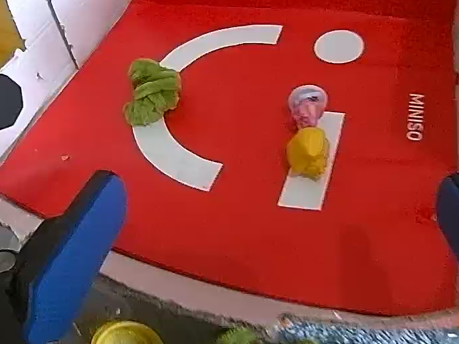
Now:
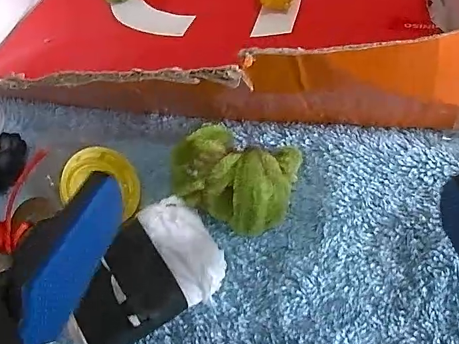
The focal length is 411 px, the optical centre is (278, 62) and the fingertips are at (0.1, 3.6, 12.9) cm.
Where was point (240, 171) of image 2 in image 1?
out of view
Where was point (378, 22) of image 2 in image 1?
[409, 207]
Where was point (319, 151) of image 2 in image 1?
[334, 343]
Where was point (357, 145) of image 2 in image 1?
[370, 341]
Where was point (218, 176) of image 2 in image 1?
out of view
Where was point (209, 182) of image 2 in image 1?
out of view
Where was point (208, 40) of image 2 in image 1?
[234, 200]
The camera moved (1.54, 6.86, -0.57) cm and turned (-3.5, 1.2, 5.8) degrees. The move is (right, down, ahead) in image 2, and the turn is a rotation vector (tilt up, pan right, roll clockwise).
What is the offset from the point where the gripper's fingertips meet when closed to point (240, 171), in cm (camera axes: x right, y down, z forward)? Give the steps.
In image 1: out of view, so can't triangulate
Estimated depth ≈ 11.9 cm
Right of the camera ≈ -1.2 cm
Down from the camera ≈ 3.3 cm
From the fingertips = (right, down, depth) - fingertips = (-1.2, 3.3, 11.9) - (0.1, 3.6, 12.9) = (-1.3, -0.3, -1.0) cm
Would closing now pinch that exact spot? yes
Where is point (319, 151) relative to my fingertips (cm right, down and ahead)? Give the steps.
In image 1: (334, 343)
Lens distortion: too large to triangulate
Estimated depth ≈ 15.0 cm
Right of the camera = (x - centre x) * depth / focal length = (319 - 278) * 15.0 / 411 = 1.5 cm
Down from the camera = (y - centre y) * depth / focal length = (151 - 62) * 15.0 / 411 = 3.2 cm
From the fingertips = (right, down, depth) - fingertips = (1.5, 3.2, 15.0) - (0.1, 3.6, 12.9) = (1.4, -0.4, 2.1) cm
Would closing now pinch that exact spot? no
